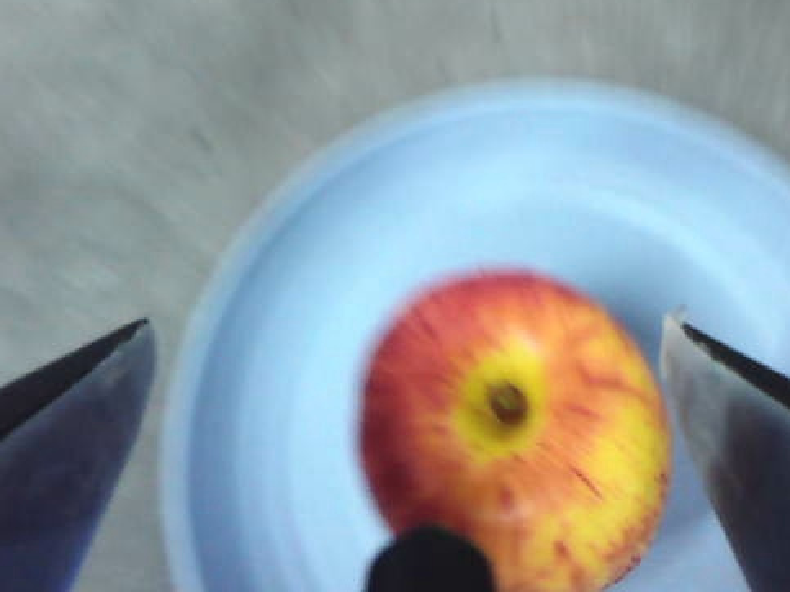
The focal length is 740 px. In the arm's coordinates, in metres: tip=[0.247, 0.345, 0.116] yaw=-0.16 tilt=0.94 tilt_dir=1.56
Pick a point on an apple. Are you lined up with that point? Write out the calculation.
Apple: pixel (512, 435)
Going straight down, the gripper lands at: (439, 380)
Error right in the image ≈ 0.015 m
Error up in the image ≈ -0.011 m
Image right, in the arm's axes = (cos(yaw), sin(yaw)) = (cos(-0.16), sin(-0.16)) = (0.987, -0.159)
Image up, in the arm's axes = (-sin(yaw), cos(yaw)) = (0.159, 0.987)
Move = error right × image right + error up × image up = 0.015 × (0.987, -0.159) + (-0.011) × (0.159, 0.987) = (0.013, -0.013) m
Target = tip + move = (0.247, 0.345) + (0.013, -0.013) = (0.260, 0.332) m
Length of the move = √(0.013² + (-0.013)²) = 0.018 m
Lined up (within 0.02 m)? 0.018 < 0.02, so yes
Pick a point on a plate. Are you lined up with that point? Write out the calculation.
Plate: pixel (375, 233)
Going straight down, the gripper lands at: (439, 380)
Error right in the image ≈ -0.033 m
Error up in the image ≈ 0.077 m
Image right, in the arm's axes = (cos(yaw), sin(yaw)) = (cos(-0.16), sin(-0.16)) = (0.987, -0.159)
Image up, in the arm's axes = (-sin(yaw), cos(yaw)) = (0.159, 0.987)
Move = error right × image right + error up × image up = -0.033 × (0.987, -0.159) + 0.077 × (0.159, 0.987) = (-0.020, 0.081) m
Target = tip + move = (0.247, 0.345) + (-0.020, 0.081) = (0.227, 0.426) m
Length of the move = √((-0.020)² + 0.081²) = 0.083 m
Lined up (within 0.02 m)? 0.083 ≥ 0.02, so no
